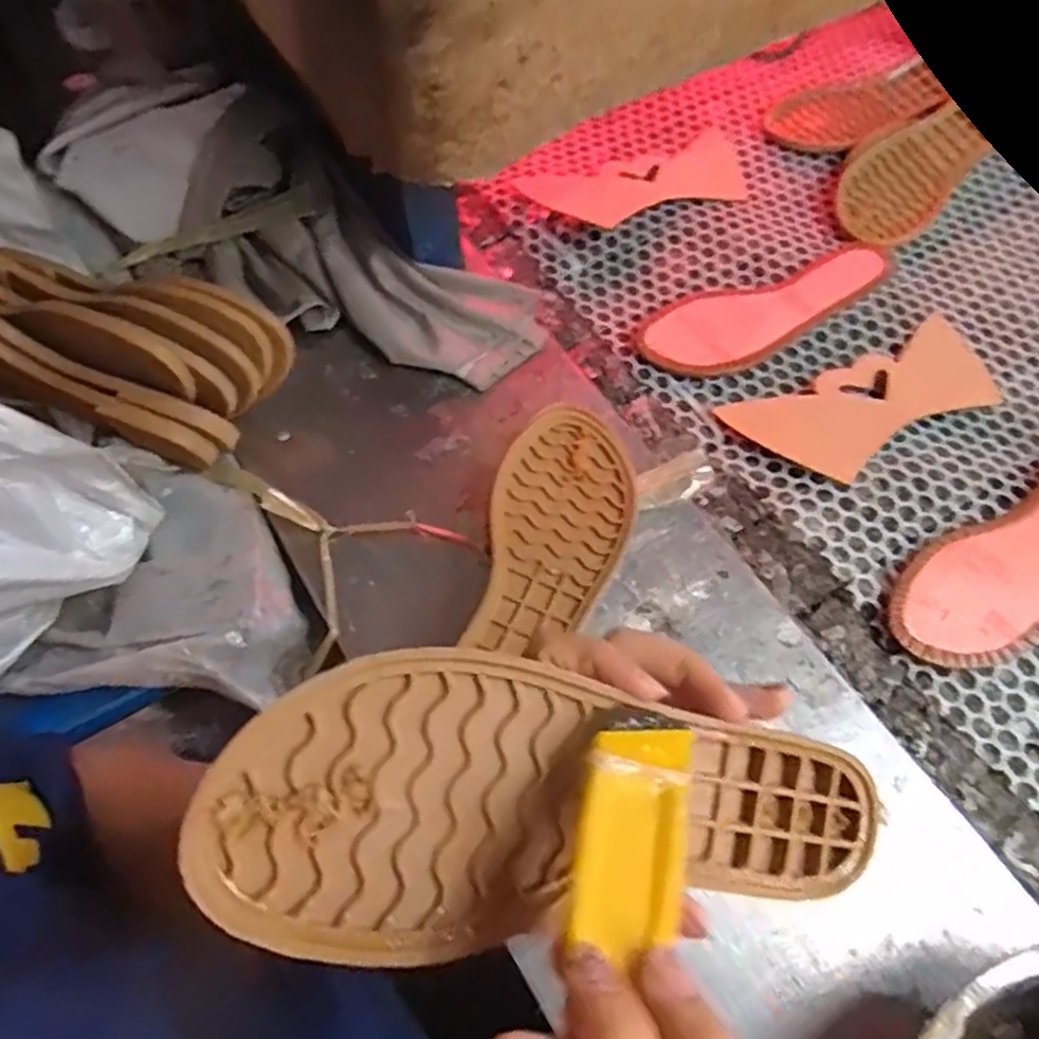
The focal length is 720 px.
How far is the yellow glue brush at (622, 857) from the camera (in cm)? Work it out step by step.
Edge pixels: (647, 714), (618, 970)
True size across the line of sight ~ 7.4 cm
Apparent size = sqrt((647 - 618)**2 + (970 - 714)**2) = 258 px
Distance from the camera = focal length * true size / apparent size = 720 * 7.4 / 258 = 20.7 cm
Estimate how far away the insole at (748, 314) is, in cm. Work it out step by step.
Edge pixels: (635, 346), (891, 266)
True size across the line of sight ~ 21.2 cm
Apparent size = sqrt((891 - 635)**2 + (346 - 266)**2) = 268 px
Distance from the camera = focal length * true size / apparent size = 720 * 21.2 / 268 = 57.0 cm
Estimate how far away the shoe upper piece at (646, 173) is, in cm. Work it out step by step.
Edge pixels: (522, 196), (735, 151)
True size across the line of sight ~ 19.4 cm
Apparent size = sqrt((735 - 522)**2 + (196 - 151)**2) = 218 px
Distance from the camera = focal length * true size / apparent size = 720 * 19.4 / 218 = 64.1 cm
